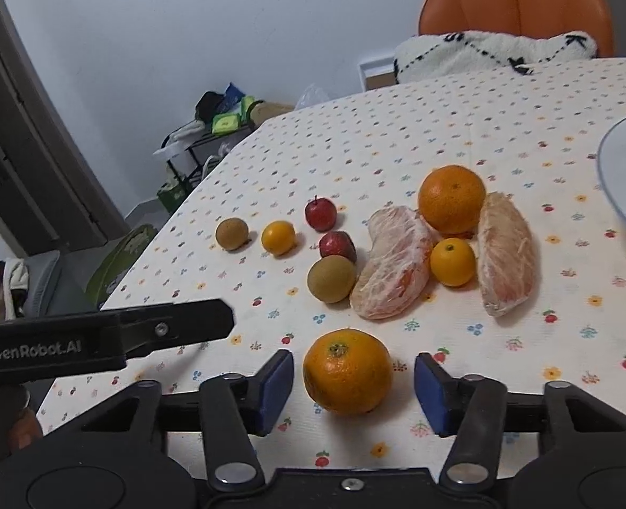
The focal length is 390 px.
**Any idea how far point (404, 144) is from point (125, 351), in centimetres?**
31.0 cm

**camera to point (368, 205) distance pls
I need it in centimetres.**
30.1 cm

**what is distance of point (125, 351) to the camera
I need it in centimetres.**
13.2 cm

